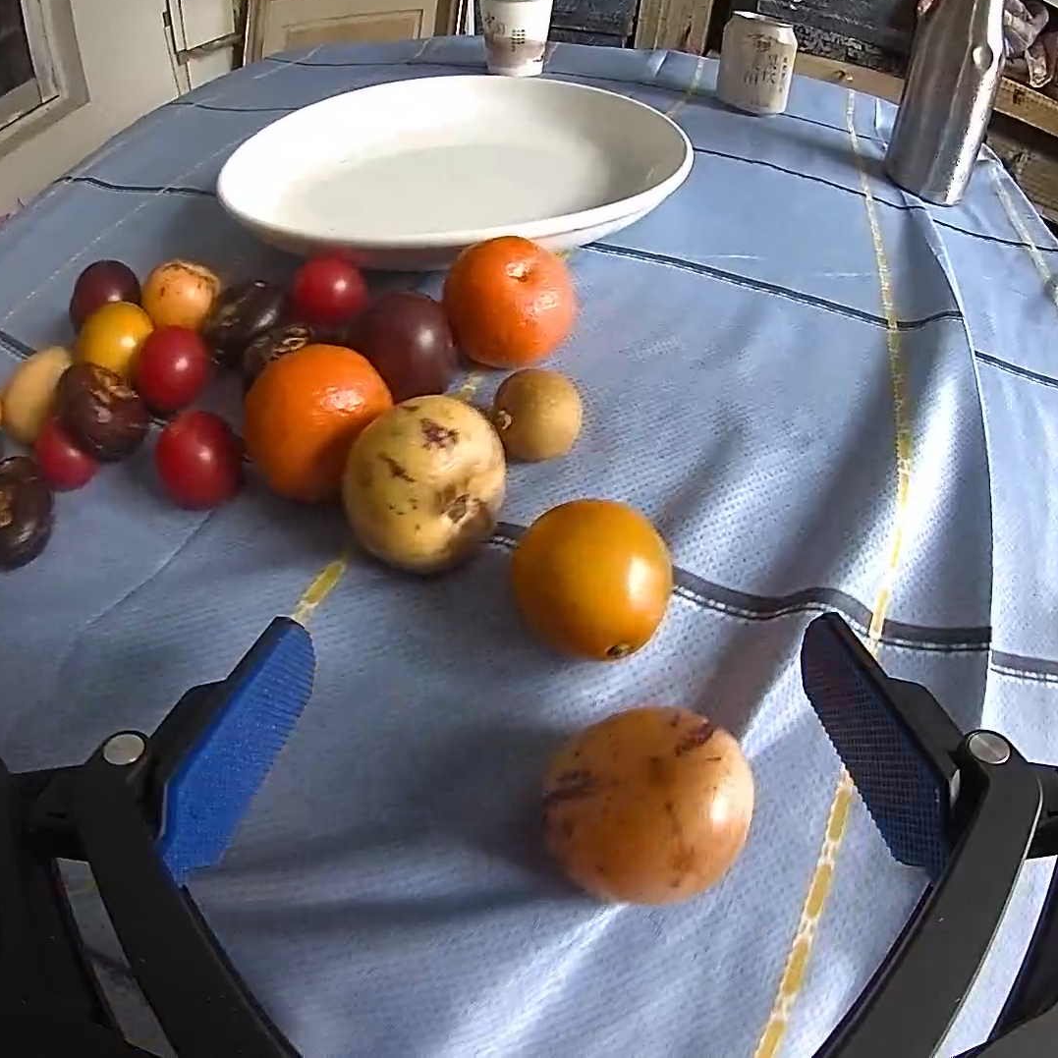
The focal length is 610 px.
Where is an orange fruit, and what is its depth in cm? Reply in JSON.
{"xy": [591, 578], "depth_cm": 13.0}
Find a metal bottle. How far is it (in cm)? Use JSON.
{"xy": [950, 77], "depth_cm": 30.1}
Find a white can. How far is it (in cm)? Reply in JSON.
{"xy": [758, 62], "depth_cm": 41.3}
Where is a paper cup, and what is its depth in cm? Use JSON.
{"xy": [518, 32], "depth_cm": 46.1}
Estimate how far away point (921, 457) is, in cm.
18.5
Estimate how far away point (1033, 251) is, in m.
0.32
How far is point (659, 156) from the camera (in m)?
0.30
